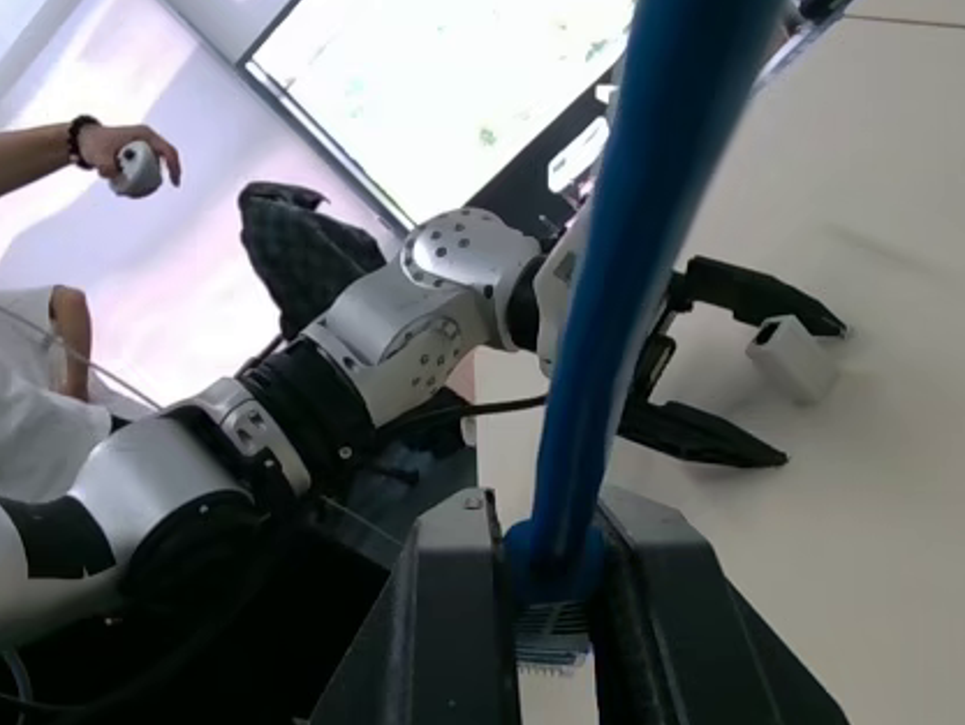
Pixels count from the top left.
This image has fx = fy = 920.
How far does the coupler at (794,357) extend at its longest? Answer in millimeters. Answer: 38
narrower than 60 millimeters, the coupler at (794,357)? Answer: Yes.
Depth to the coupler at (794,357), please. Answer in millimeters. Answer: 377
